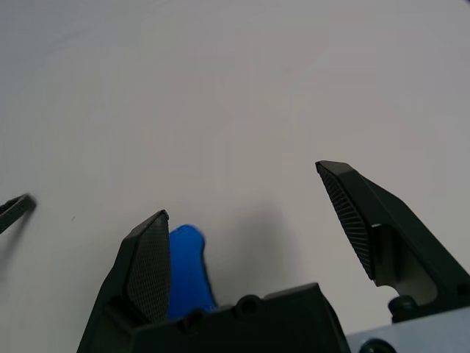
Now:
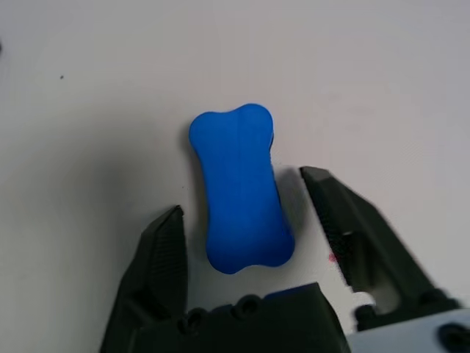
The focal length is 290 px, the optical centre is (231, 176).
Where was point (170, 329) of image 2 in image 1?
on the gripper
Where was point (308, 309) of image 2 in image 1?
on the gripper
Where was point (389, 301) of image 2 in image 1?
on the gripper
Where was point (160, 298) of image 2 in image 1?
on the gripper
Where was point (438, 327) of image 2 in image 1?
on the gripper
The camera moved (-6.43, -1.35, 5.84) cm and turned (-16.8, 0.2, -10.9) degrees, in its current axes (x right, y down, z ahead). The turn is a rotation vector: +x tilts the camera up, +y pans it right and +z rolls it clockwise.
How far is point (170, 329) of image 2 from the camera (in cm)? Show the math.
In image 1: it moves with the camera, so can't triangulate
Estimated depth: about 6.8 cm
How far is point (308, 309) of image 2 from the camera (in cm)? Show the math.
In image 1: it moves with the camera, so can't triangulate
Estimated depth: about 6.3 cm
